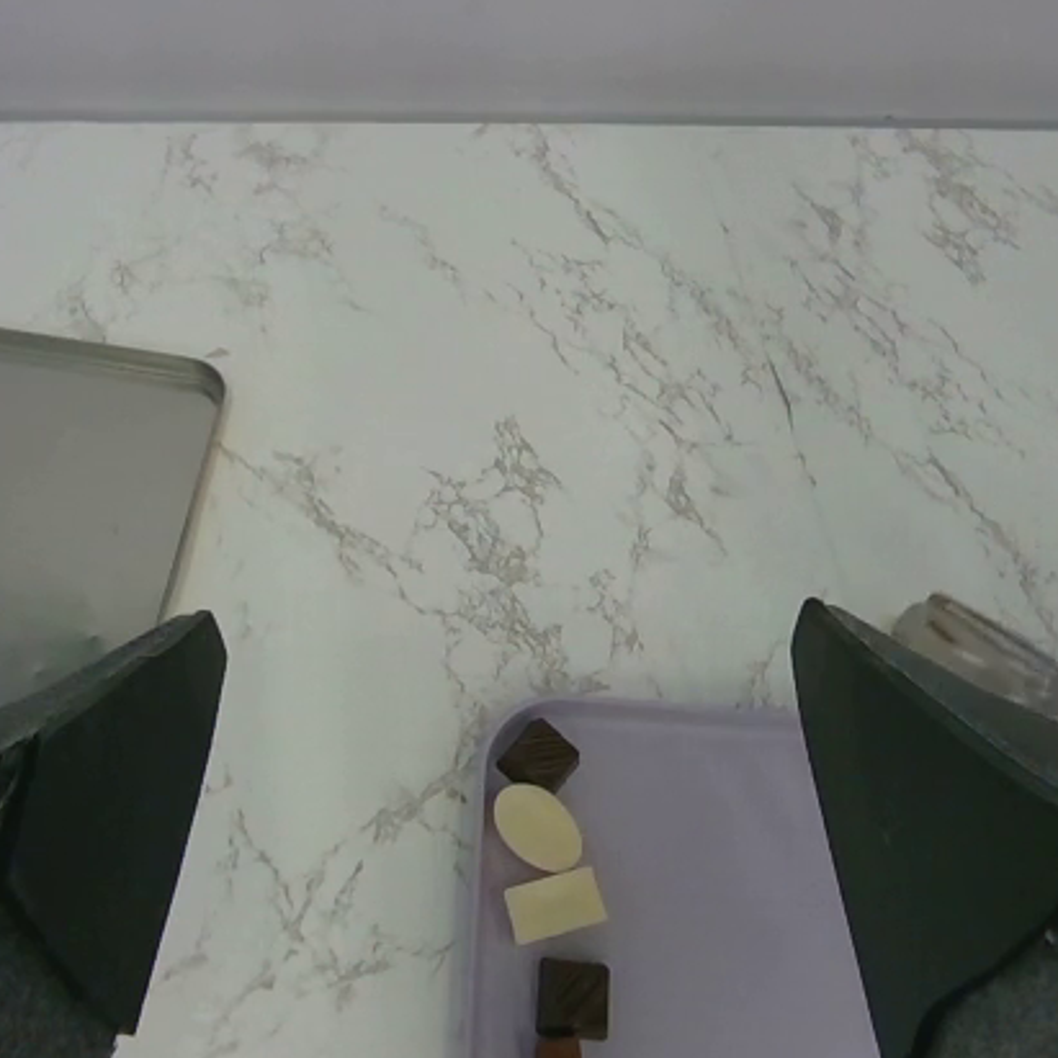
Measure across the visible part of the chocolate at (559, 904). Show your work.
True size: about 3.4 cm
Endpoints: (511, 918), (598, 893)
Size in the image = sqrt((598 - 511)^2 + (918 - 893)^2) = 91 px
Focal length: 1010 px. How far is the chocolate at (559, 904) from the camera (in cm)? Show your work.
Depth = focal length * true size / size in the image = 1010 * 3.4 / 91 = 37.7 cm
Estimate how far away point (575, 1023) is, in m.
0.366
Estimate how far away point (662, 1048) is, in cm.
37.9
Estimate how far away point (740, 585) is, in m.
0.484
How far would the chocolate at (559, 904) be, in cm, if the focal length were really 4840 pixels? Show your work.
Depth = focal length * true size / size in the image = 4840 * 3.4 / 91 = 180.8 cm
